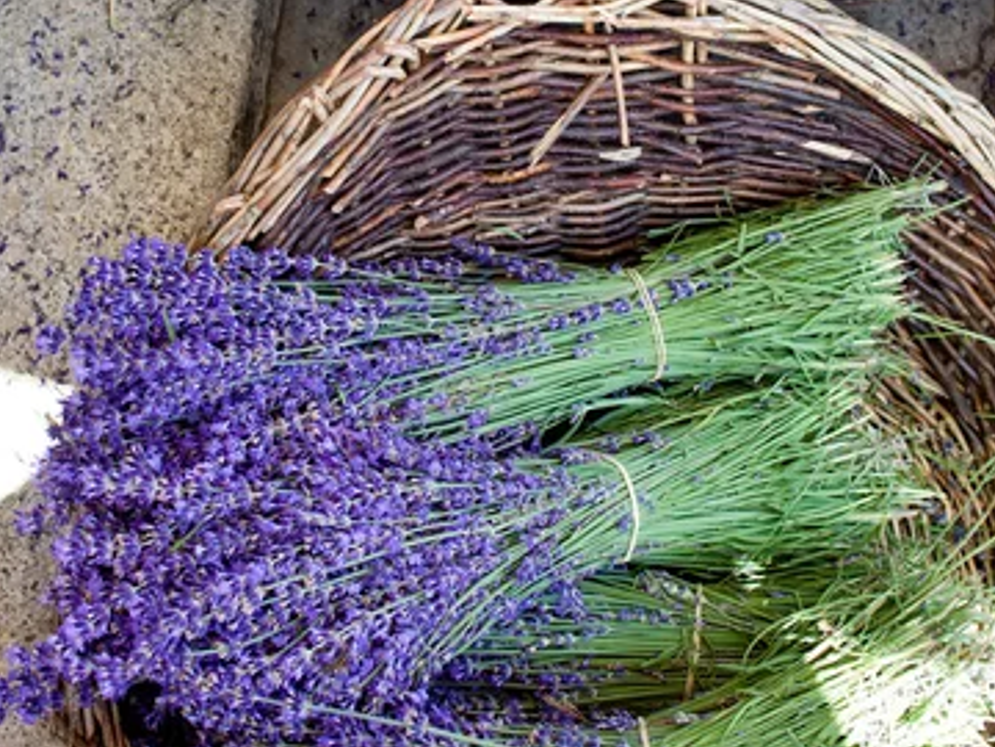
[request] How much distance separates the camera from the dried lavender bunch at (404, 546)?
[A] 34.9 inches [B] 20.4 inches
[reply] [A] 34.9 inches
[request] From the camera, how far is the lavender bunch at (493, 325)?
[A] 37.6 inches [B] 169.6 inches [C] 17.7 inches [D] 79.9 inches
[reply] [A] 37.6 inches
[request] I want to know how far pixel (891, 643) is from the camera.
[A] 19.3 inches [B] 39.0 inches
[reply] [B] 39.0 inches
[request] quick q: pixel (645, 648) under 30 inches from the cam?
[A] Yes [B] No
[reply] [B] No
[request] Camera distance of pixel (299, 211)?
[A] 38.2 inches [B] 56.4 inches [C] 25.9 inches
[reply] [A] 38.2 inches
